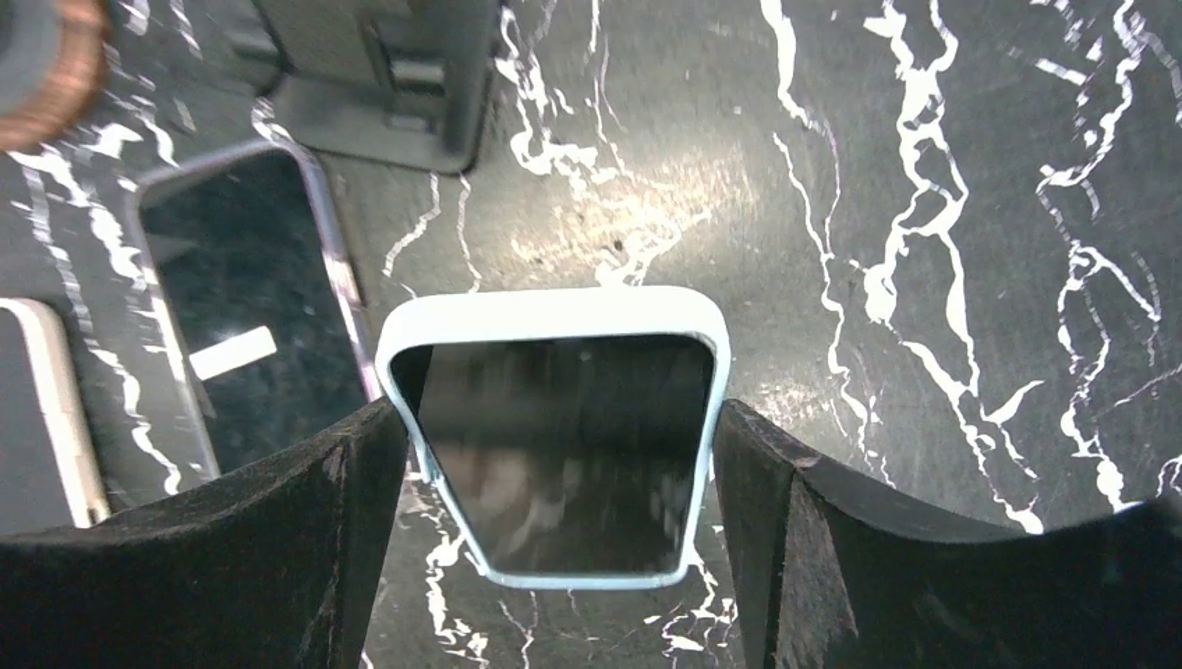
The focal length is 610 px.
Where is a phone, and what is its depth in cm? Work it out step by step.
Position in the image: (531, 421)
Opposite edges: (415, 444), (712, 436)
Apparent size = √((712 − 415)² + (444 − 436)²) = 297 px
Real size ≈ 6.9 cm
Depth = focal length × real size ÷ apparent size = 610 × 6.9 ÷ 297 = 14.2 cm
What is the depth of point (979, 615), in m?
0.053
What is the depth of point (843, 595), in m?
0.074
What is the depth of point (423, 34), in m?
0.173
